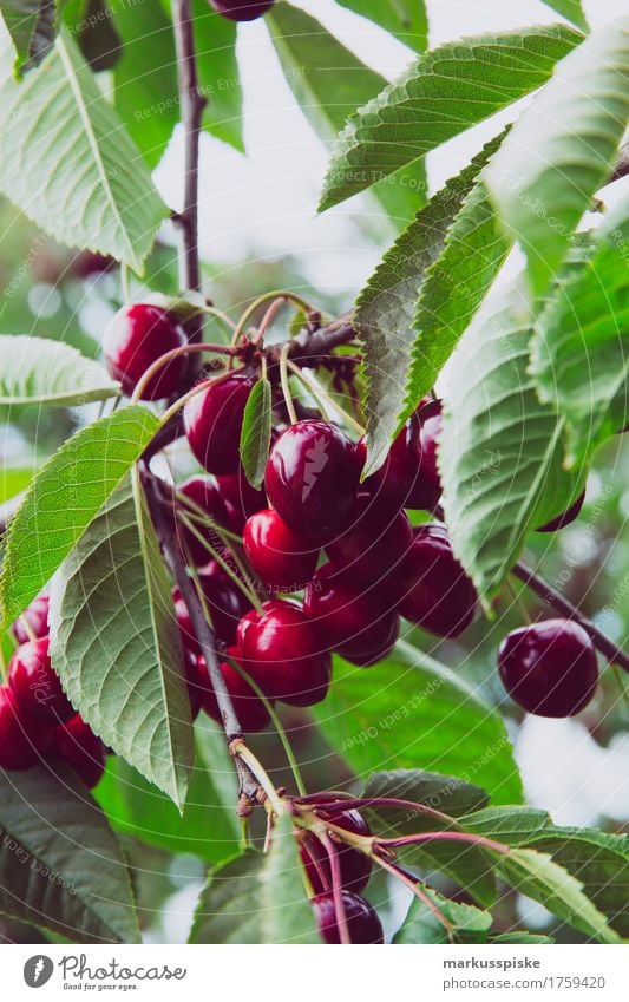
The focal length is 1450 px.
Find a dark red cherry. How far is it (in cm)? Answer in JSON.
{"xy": [313, 478], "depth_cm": 29.1}
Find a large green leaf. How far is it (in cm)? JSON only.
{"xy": [125, 642], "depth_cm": 31.2}
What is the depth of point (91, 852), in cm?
34.4
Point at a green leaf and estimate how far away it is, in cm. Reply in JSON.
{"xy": [439, 299], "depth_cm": 26.8}
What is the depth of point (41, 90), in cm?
37.4
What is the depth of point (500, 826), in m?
0.312
